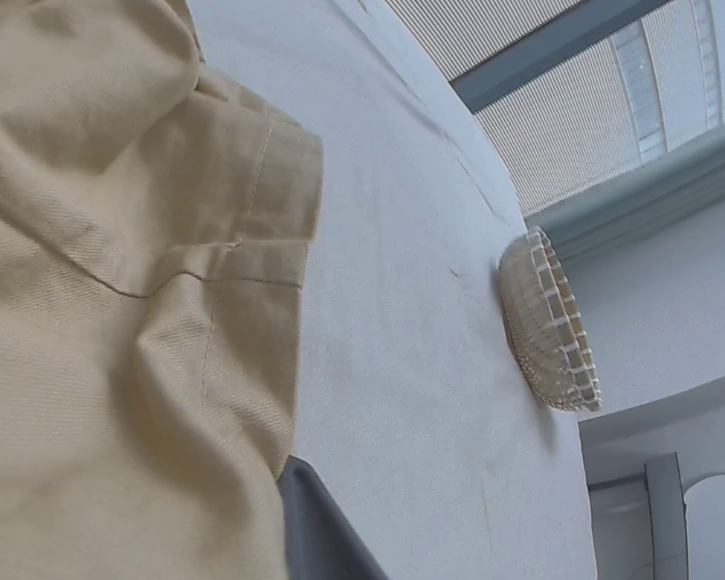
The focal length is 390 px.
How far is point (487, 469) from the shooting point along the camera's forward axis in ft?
1.044

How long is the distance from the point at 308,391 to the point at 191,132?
124 millimetres

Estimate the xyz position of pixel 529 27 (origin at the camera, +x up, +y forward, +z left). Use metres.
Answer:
(0.904, 1.197, -0.650)

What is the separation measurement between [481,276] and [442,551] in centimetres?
31.9

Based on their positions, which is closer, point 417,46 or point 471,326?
point 471,326

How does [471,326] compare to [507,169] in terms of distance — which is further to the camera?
[507,169]

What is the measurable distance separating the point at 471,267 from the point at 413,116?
0.220m

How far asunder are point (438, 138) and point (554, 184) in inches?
54.15

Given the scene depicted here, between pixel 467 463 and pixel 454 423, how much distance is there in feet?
0.115

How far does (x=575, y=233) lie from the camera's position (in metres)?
1.768

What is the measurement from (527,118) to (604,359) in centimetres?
112.3

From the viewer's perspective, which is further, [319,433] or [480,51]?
[480,51]

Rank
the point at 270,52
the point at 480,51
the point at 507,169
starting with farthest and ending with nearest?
the point at 507,169 → the point at 480,51 → the point at 270,52

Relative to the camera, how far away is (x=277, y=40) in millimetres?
266

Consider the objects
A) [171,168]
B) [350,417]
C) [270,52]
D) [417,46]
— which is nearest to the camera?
[171,168]

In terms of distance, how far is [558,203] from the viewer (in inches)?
68.46

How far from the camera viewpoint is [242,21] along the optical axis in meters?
0.234

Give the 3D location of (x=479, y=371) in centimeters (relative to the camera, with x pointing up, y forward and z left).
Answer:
(-7.6, 36.6, -11.1)

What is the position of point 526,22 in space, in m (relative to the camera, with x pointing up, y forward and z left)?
(0.912, 1.182, -0.635)

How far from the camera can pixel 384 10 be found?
859mm

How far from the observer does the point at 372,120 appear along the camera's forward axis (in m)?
0.361

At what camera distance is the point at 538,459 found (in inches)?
17.76

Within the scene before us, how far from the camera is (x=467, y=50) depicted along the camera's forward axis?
1264mm
